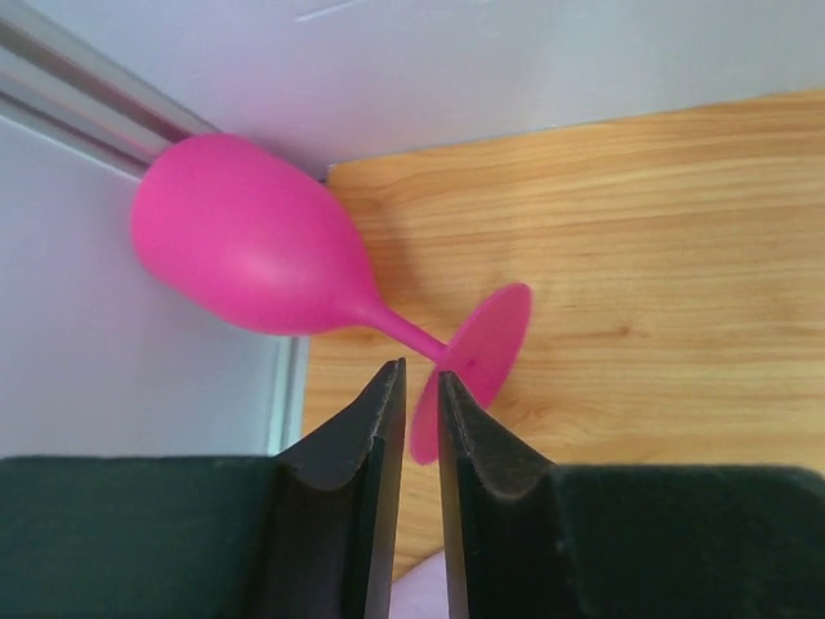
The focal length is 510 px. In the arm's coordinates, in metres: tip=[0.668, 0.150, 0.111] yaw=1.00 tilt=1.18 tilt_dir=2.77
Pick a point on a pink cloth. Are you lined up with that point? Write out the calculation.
Pink cloth: pixel (419, 593)
Where the gripper would land if it went straight down: (498, 401)
Gap right in the picture ≈ -0.030 m
Gap up in the picture ≈ -0.077 m
Picture right, in the arm's axes = (cos(yaw), sin(yaw)) = (cos(1.00), sin(1.00)) = (0.540, 0.841)
Picture up, in the arm's axes = (-sin(yaw), cos(yaw)) = (-0.841, 0.540)
Move = gap right × picture right + gap up × picture up = -0.030 × (0.540, 0.841) + (-0.077) × (-0.841, 0.540) = (0.049, -0.067) m
Goal = tip + move = (0.668, 0.150) + (0.049, -0.067) = (0.717, 0.083) m
Length of the move = √(0.049² + (-0.067)²) = 0.083 m
Lined up (within 0.02 m)? 0.083 ≥ 0.02, so no
